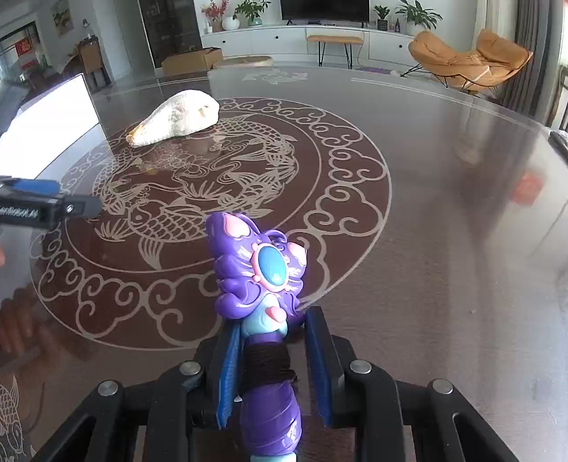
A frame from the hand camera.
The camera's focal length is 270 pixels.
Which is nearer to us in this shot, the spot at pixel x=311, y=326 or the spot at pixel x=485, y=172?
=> The spot at pixel x=311, y=326
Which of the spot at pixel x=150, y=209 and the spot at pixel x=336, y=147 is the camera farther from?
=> The spot at pixel x=336, y=147
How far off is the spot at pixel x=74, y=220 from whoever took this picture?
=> 8 inches
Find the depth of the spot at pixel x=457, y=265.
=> 6 inches
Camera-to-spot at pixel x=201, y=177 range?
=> 9 inches
